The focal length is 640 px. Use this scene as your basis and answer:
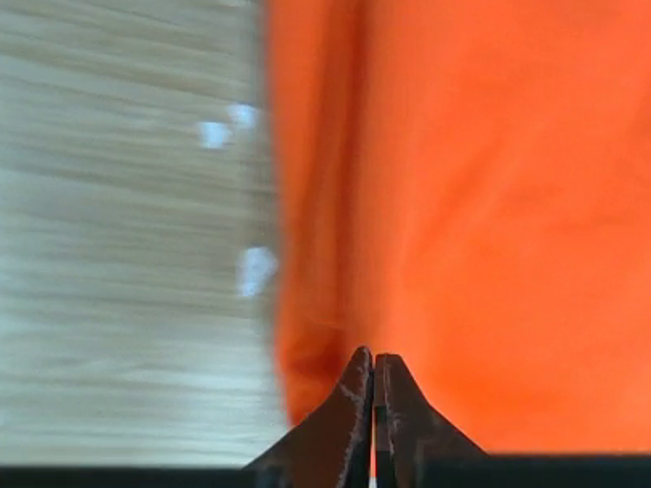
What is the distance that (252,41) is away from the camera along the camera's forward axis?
0.181 meters

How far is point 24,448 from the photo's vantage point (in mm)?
191

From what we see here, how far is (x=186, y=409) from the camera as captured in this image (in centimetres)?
19.8

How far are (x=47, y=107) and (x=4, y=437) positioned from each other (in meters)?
0.095

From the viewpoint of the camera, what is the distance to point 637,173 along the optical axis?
208mm

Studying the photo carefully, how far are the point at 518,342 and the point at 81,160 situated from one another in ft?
0.481

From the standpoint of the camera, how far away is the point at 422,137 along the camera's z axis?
18.9 centimetres

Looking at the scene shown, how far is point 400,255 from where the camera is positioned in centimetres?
19.4

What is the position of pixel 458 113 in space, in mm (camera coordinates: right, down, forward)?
(40, -39, 191)

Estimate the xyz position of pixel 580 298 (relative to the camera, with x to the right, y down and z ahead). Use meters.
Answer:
(0.089, 0.019, 0.213)

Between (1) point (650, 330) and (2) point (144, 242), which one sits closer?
(2) point (144, 242)

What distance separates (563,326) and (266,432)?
108mm

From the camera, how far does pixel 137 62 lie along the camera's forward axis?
17.7cm

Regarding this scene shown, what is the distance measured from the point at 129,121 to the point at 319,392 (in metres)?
0.097

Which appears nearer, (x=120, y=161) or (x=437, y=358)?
(x=120, y=161)

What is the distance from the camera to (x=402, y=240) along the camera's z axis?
0.193 m

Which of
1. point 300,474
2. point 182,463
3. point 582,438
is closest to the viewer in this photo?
point 300,474

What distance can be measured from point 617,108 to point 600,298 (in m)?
0.065

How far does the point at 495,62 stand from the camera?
191 mm

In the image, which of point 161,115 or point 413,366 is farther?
point 413,366

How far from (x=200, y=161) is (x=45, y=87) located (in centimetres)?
4.2

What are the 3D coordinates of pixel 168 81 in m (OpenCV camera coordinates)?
(-0.042, -0.044, 0.179)

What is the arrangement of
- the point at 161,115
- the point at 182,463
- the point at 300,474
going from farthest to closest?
the point at 182,463
the point at 161,115
the point at 300,474
